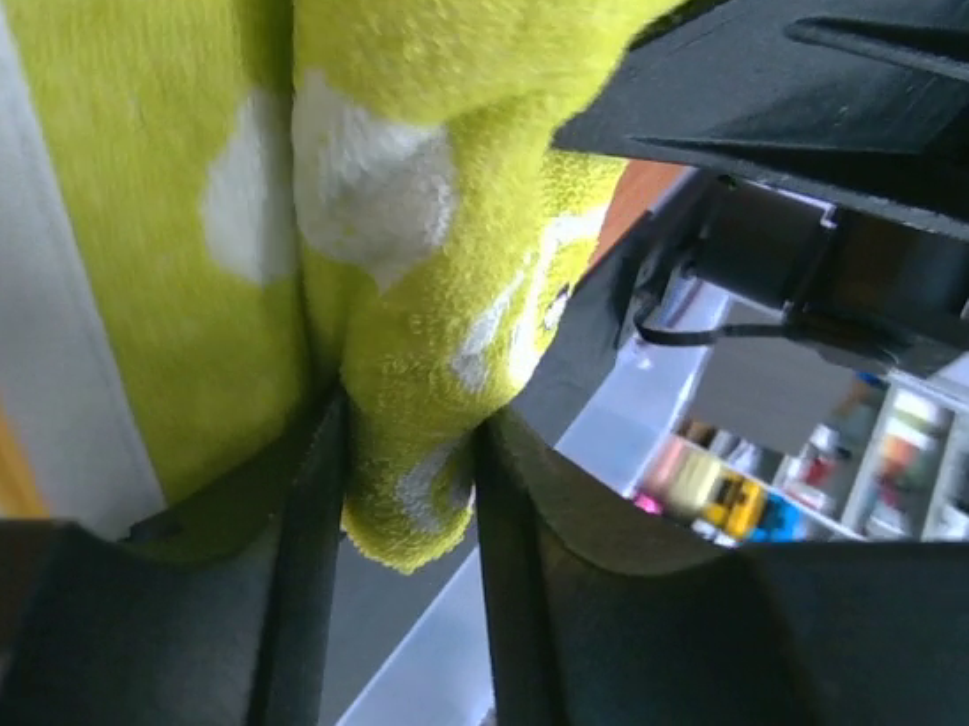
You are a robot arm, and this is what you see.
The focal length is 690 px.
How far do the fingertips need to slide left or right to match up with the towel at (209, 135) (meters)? left 0.025
